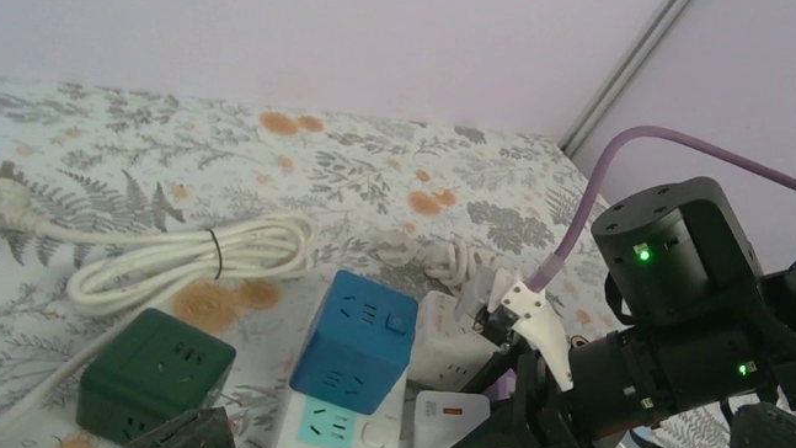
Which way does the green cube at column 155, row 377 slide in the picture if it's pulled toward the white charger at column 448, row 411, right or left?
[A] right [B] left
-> A
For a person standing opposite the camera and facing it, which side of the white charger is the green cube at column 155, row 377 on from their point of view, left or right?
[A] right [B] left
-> A
